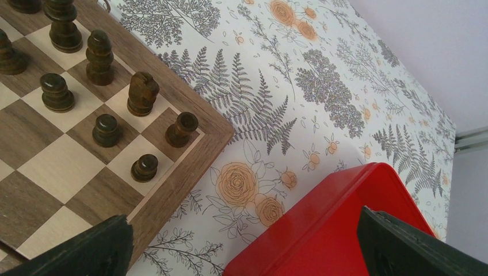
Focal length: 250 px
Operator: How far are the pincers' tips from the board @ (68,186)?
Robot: 11.3 centimetres
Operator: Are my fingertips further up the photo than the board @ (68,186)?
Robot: no
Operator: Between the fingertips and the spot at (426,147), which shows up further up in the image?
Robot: the spot at (426,147)
